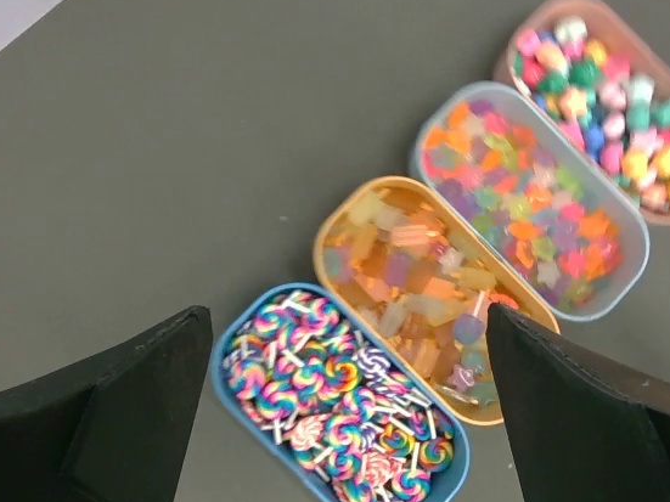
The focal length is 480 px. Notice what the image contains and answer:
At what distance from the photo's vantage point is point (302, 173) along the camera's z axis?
0.375 m

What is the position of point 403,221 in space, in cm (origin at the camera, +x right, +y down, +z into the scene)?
(5.1, -2.2, 35.2)

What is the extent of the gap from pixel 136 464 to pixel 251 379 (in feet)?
0.752

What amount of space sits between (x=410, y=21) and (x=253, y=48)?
131 mm

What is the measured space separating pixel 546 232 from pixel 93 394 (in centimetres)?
35.2

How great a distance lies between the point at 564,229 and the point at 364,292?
16.5 centimetres

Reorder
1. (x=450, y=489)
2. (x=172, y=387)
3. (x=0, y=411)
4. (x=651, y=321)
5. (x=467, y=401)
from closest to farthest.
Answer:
(x=0, y=411), (x=172, y=387), (x=450, y=489), (x=467, y=401), (x=651, y=321)

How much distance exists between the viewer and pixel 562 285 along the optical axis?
0.362 meters

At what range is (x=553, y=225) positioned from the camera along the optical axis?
1.199 ft

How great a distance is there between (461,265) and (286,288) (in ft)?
0.443

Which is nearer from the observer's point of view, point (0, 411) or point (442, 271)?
point (0, 411)

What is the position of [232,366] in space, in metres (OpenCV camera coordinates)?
(-0.071, 0.080, 0.330)

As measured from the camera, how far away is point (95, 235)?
36.1cm

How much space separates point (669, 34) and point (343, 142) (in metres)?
0.303

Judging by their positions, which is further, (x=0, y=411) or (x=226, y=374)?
(x=226, y=374)

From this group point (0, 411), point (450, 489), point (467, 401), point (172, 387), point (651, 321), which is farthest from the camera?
point (651, 321)

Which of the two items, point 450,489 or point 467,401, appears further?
point 467,401

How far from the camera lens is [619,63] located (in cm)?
37.4

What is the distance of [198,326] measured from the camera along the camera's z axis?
13.7 cm

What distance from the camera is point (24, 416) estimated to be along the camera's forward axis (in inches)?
2.62

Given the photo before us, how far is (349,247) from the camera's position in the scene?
35.4 centimetres

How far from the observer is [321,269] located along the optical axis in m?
0.327

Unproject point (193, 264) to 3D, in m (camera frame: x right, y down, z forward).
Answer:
(-0.107, 0.010, 0.364)
